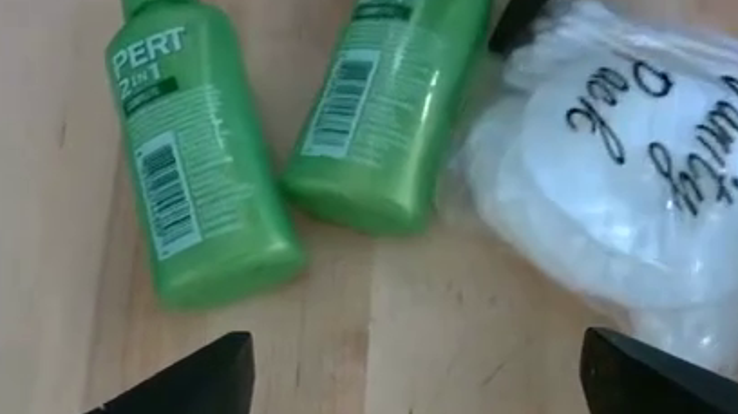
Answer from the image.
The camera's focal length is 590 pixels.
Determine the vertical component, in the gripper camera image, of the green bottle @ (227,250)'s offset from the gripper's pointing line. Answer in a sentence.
In the wrist view, the vertical jog that puts the tool tip in line with the green bottle @ (227,250) is 1.0 cm up.
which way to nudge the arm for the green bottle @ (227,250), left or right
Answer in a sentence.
To reach the green bottle @ (227,250), the hand has to go left.
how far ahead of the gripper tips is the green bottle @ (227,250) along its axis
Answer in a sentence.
The forward distance from the fingertips along the approach axis to the green bottle @ (227,250) is 3.3 cm.
